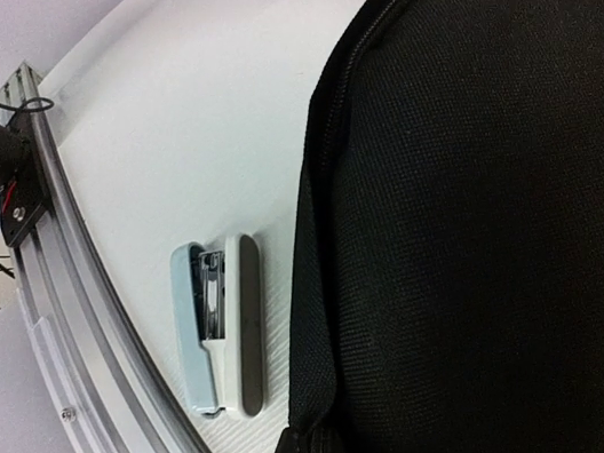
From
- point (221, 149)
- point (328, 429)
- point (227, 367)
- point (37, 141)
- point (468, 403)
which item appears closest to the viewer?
point (328, 429)

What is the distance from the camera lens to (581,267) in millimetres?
109

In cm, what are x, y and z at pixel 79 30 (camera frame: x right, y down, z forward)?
(-31.8, -28.2, 45.6)

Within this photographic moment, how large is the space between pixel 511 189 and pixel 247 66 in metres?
0.249

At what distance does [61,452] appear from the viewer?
0.760 ft

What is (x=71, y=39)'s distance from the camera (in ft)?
1.505

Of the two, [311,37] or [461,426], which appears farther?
[311,37]

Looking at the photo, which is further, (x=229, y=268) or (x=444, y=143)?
(x=229, y=268)

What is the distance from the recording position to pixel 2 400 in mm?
269

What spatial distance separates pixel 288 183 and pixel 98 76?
0.298m

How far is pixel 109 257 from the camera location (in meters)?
0.283

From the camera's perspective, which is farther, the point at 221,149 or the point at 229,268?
the point at 221,149

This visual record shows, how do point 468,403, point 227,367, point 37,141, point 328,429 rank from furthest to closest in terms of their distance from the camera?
point 37,141 > point 227,367 > point 468,403 > point 328,429

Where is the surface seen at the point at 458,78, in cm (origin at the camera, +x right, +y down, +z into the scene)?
(5.4, -5.2, 12.4)

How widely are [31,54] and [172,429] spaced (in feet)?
1.758

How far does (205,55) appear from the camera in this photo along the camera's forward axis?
33.1 cm

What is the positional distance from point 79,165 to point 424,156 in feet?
1.103

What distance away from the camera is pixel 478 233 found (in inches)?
4.71

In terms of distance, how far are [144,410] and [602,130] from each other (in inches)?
11.14

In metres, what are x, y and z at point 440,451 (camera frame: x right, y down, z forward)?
(0.043, 0.069, 0.103)

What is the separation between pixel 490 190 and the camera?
121mm

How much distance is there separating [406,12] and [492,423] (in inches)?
5.86

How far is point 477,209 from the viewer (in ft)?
0.395
